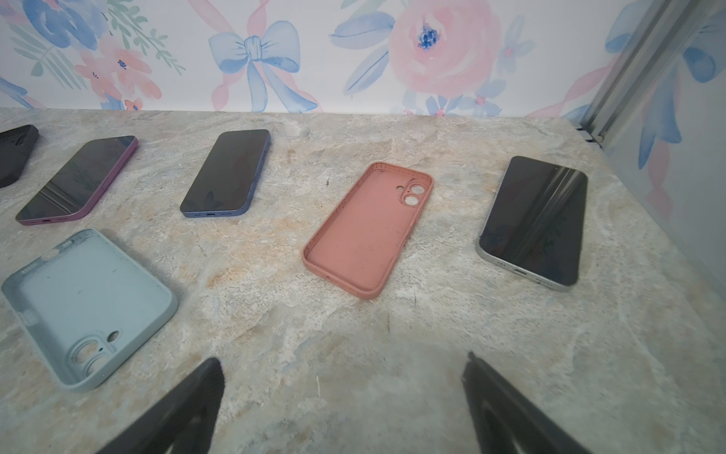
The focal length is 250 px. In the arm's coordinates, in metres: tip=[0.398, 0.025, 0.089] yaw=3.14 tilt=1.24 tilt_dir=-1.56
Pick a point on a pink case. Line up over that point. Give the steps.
Pink case: at (367, 229)
Where the gripper would land: (346, 418)
Gap right in the picture ≈ 0.021 m
Gap up in the picture ≈ 0.135 m
Picture right, in the arm's axes = (cos(yaw), sin(yaw)) = (cos(3.14), sin(3.14)) = (-1.000, 0.002)
Picture up, in the arm's axes = (-sin(yaw), cos(yaw)) = (-0.002, -1.000)
Move = gap right · picture right + gap up · picture up = 0.021 · (-1.000, 0.002) + 0.135 · (-0.002, -1.000) = (-0.021, -0.135) m
Goal = tip + move = (0.398, 0.025) + (-0.021, -0.135) = (0.377, -0.110) m
Distance to move = √((-0.021)² + (-0.135)²) = 0.137 m
Lined up before moving (within 0.02 m)? 0.137 ≥ 0.02, so no
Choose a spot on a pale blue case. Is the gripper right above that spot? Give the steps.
Pale blue case: at (84, 307)
Where the gripper would land: (346, 418)
Gap right in the picture ≈ -0.212 m
Gap up in the picture ≈ 0.073 m
Picture right, in the arm's axes = (cos(yaw), sin(yaw)) = (cos(3.14), sin(3.14)) = (-1.000, 0.002)
Picture up, in the arm's axes = (-sin(yaw), cos(yaw)) = (-0.002, -1.000)
Move = gap right · picture right + gap up · picture up = -0.212 · (-1.000, 0.002) + 0.073 · (-0.002, -1.000) = (0.212, -0.073) m
Goal = tip + move = (0.398, 0.025) + (0.212, -0.073) = (0.610, -0.048) m
Distance to move = √(0.212² + (-0.073)²) = 0.224 m
Lined up (within 0.02 m)? 0.224 ≥ 0.02, so no
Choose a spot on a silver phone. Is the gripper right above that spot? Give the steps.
Silver phone: at (534, 220)
Where the gripper would land: (346, 418)
Gap right in the picture ≈ 0.169 m
Gap up in the picture ≈ 0.130 m
Picture right, in the arm's axes = (cos(yaw), sin(yaw)) = (cos(3.14), sin(3.14)) = (-1.000, 0.002)
Picture up, in the arm's axes = (-sin(yaw), cos(yaw)) = (-0.002, -1.000)
Move = gap right · picture right + gap up · picture up = 0.169 · (-1.000, 0.002) + 0.130 · (-0.002, -1.000) = (-0.169, -0.130) m
Goal = tip + move = (0.398, 0.025) + (-0.169, -0.130) = (0.229, -0.105) m
Distance to move = √((-0.169)² + (-0.130)²) = 0.213 m
Lined up (within 0.02 m)? 0.213 ≥ 0.02, so no
